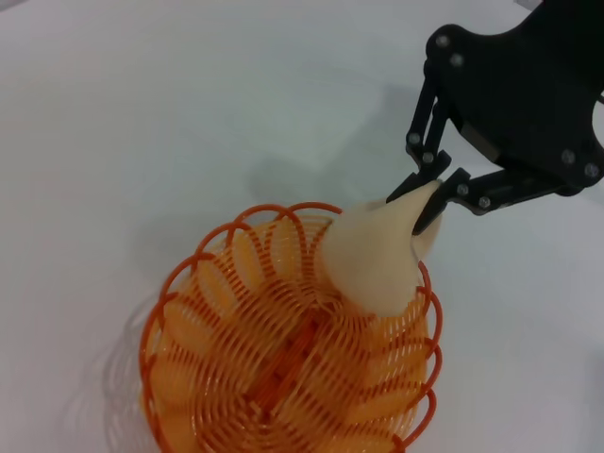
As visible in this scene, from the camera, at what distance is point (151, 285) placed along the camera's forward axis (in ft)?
1.056

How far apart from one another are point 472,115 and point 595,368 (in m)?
0.250

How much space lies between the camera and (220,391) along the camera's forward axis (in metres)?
0.282

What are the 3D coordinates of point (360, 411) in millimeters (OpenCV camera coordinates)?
(32, 92, 290)

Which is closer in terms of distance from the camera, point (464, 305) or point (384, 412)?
point (384, 412)

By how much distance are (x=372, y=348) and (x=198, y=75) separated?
0.262 m

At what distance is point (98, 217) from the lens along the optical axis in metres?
0.340

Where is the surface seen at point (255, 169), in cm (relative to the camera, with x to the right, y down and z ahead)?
(-2.9, -4.2, 40.8)

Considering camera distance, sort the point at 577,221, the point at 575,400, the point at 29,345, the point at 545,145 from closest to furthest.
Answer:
1. the point at 545,145
2. the point at 29,345
3. the point at 575,400
4. the point at 577,221

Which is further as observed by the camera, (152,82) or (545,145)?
(152,82)

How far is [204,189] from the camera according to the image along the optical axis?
14.97 inches

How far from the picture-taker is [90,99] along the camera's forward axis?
400mm

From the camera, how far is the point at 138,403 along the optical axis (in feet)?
0.918

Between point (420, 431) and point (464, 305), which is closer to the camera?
point (420, 431)

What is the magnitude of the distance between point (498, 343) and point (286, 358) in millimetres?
153

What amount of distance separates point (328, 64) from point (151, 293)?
0.299 metres

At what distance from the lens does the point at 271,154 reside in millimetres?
423

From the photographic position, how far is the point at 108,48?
44.2 cm

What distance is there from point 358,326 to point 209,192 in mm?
134

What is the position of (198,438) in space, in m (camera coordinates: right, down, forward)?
(-0.044, 0.095, 0.263)

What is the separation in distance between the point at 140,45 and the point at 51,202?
0.581 ft

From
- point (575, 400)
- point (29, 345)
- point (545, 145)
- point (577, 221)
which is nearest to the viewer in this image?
point (545, 145)

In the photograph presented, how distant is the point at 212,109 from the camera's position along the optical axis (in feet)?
1.425
